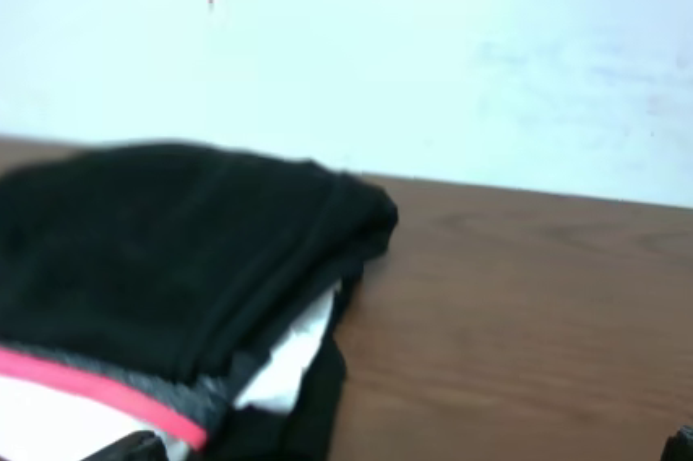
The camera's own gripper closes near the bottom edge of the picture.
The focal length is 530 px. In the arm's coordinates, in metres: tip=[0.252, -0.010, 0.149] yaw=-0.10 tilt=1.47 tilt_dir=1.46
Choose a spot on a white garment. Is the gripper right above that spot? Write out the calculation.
White garment: at (44, 426)
Spot straight below the gripper: below the image
Offset right in the image ≈ -0.148 m
Offset up in the image ≈ 0.094 m
Image right, in the arm's axes = (cos(yaw), sin(yaw)) = (cos(-0.10), sin(-0.10)) = (0.995, -0.100)
Image up, in the arm's axes = (-sin(yaw), cos(yaw)) = (0.100, 0.995)
Move = offset right × image right + offset up × image up = -0.148 × (0.995, -0.100) + 0.094 × (0.100, 0.995) = (-0.138, 0.108) m
Goal = tip + move = (0.252, -0.010) + (-0.138, 0.108) = (0.114, 0.098) m
Length of the move = √((-0.138)² + 0.108²) = 0.175 m
Lined up (within 0.02 m)? 0.175 ≥ 0.02, so no
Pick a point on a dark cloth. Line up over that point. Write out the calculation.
Dark cloth: at (138, 258)
Spot straight below the gripper: below the image
Offset right in the image ≈ -0.128 m
Offset up in the image ≈ 0.157 m
Image right, in the arm's axes = (cos(yaw), sin(yaw)) = (cos(-0.10), sin(-0.10)) = (0.995, -0.100)
Image up, in the arm's axes = (-sin(yaw), cos(yaw)) = (0.100, 0.995)
Move = offset right × image right + offset up × image up = -0.128 × (0.995, -0.100) + 0.157 × (0.100, 0.995) = (-0.112, 0.169) m
Goal = tip + move = (0.252, -0.010) + (-0.112, 0.169) = (0.140, 0.159) m
Length of the move = √((-0.112)² + 0.169²) = 0.203 m
Lined up to begin with (within 0.02 m)? 0.203 ≥ 0.02, so no
